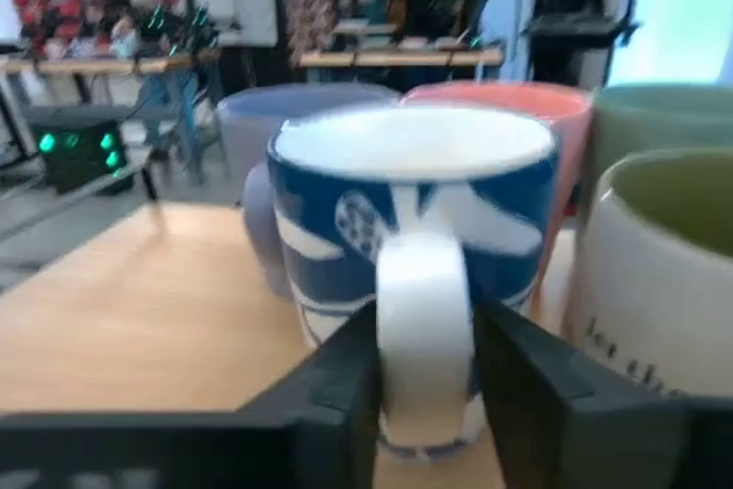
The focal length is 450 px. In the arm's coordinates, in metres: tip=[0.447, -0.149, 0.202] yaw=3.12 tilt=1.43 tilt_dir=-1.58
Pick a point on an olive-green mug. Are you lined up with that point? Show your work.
Olive-green mug: pixel (699, 273)
Going straight down, the gripper lands at: (428, 320)
Gap right in the picture ≈ 0.059 m
Gap up in the picture ≈ -0.006 m (measured parallel to the ground, though from here the point appears above the landing spot)
Picture right, in the arm's axes = (cos(yaw), sin(yaw)) = (cos(3.12), sin(3.12)) = (-1.000, 0.022)
Picture up, in the arm's axes = (-sin(yaw), cos(yaw)) = (-0.022, -1.000)
Move = gap right × picture right + gap up × picture up = 0.059 × (-1.000, 0.022) + (-0.006) × (-0.022, -1.000) = (-0.059, 0.007) m
Target = tip + move = (0.447, -0.149) + (-0.059, 0.007) = (0.388, -0.142) m
Length of the move = √((-0.059)² + 0.007²) = 0.059 m
Lined up (within 0.02 m)? 0.059 ≥ 0.02, so no
